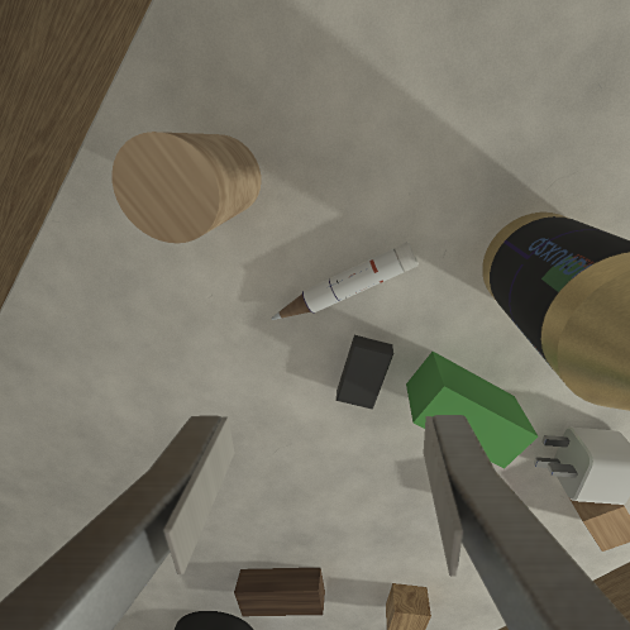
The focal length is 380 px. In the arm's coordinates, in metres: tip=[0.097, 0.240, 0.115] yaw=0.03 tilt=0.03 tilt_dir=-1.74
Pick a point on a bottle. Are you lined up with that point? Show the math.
Bottle: pixel (606, 316)
Spot straight below the gripper: (345, 280)
Gap right in the image ≈ 0.094 m
Gap up in the image ≈ 0.019 m (as if seen from straight overhead; perspective puts the point's pixel below the landing spot)
Image right, in the arm's axes = (cos(yaw), sin(yaw)) = (cos(0.03), sin(0.03)) = (1.000, 0.030)
Image up, in the arm's axes = (-sin(yaw), cos(yaw)) = (-0.030, 1.000)
Move = gap right × image right + gap up × image up = 0.094 × (1.000, 0.030) + 0.019 × (-0.030, 1.000) = (0.093, 0.022) m
Goal = tip + move = (0.097, 0.240) + (0.093, 0.022) = (0.190, 0.262) m
Distance to move = √(0.093² + 0.022²) = 0.096 m
Lined up (within 0.02 m)? 0.096 ≥ 0.02, so no
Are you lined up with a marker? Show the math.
Marker: pixel (352, 281)
Spot straight below the gripper: (345, 280)
Gap right in the image ≈ 0.004 m
Gap up in the image ≈ 0.000 m
Image right, in the arm's axes = (cos(yaw), sin(yaw)) = (cos(0.03), sin(0.03)) = (1.000, 0.030)
Image up, in the arm's axes = (-sin(yaw), cos(yaw)) = (-0.030, 1.000)
Move = gap right × image right + gap up × image up = 0.004 × (1.000, 0.030) + 0.000 × (-0.030, 1.000) = (0.004, 0.000) m
Goal = tip + move = (0.097, 0.240) + (0.004, 0.000) = (0.101, 0.240) m
Distance to move = √(0.004² + 0.000²) = 0.004 m
Lined up (within 0.02 m)? 0.004 < 0.02, so yes
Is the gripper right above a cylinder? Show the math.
Cylinder: pixel (184, 182)
Spot straight below the gripper: (345, 280)
Gap right in the image ≈ -0.061 m
Gap up in the image ≈ 0.062 m
Image right, in the arm's axes = (cos(yaw), sin(yaw)) = (cos(0.03), sin(0.03)) = (1.000, 0.030)
Image up, in the arm's axes = (-sin(yaw), cos(yaw)) = (-0.030, 1.000)
Move = gap right × image right + gap up × image up = -0.061 × (1.000, 0.030) + 0.062 × (-0.030, 1.000) = (-0.063, 0.060) m
Goal = tip + move = (0.097, 0.240) + (-0.063, 0.060) = (0.034, 0.300) m
Distance to move = √((-0.063)² + 0.060²) = 0.087 m
Lined up (within 0.02 m)? 0.087 ≥ 0.02, so no
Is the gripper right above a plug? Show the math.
Plug: pixel (593, 464)
Spot straight below the gripper: (345, 280)
Gap right in the image ≈ 0.165 m
Gap up in the image ≈ -0.125 m
Image right, in the arm's axes = (cos(yaw), sin(yaw)) = (cos(0.03), sin(0.03)) = (1.000, 0.030)
Image up, in the arm's axes = (-sin(yaw), cos(yaw)) = (-0.030, 1.000)
Move = gap right × image right + gap up × image up = 0.165 × (1.000, 0.030) + (-0.125) × (-0.030, 1.000) = (0.169, -0.120) m
Goal = tip + move = (0.097, 0.240) + (0.169, -0.120) = (0.266, 0.120) m
Distance to move = √(0.169² + (-0.120)²) = 0.207 m
Lined up (within 0.02 m)? 0.207 ≥ 0.02, so no
